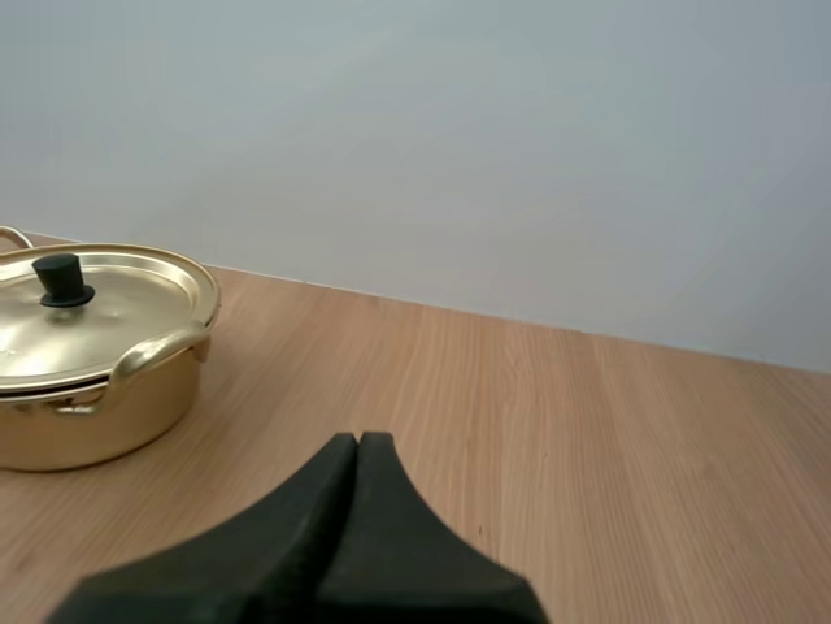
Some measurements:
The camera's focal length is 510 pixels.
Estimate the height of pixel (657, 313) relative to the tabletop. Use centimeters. Approx. 3 cm
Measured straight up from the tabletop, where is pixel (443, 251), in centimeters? Approx. 6 cm
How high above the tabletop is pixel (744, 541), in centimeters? Approx. 0 cm
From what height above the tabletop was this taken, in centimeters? Approx. 24 cm
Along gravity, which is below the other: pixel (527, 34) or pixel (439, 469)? Pixel (439, 469)
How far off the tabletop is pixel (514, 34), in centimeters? Approx. 24 cm
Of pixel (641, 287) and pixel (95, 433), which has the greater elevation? Pixel (641, 287)
